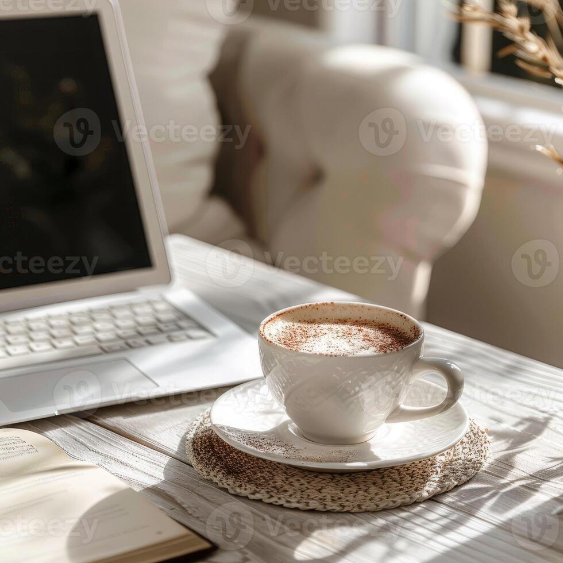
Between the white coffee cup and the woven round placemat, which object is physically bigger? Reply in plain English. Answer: Comparing the real dimensions of the woven round placemat and the white coffee cup, the bigger is the woven round placemat.
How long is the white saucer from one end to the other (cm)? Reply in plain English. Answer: The overall length of the white saucer works out to 15.0 centimetres.
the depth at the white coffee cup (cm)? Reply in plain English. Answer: Seen from the camera, the white coffee cup lies at a depth of 67.6 centimetres.
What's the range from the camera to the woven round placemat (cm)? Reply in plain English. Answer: From the lens, the woven round placemat is about 68.2 centimetres away.
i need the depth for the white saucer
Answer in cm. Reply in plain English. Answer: The range from the camera to the white saucer is 70.1 centimetres.
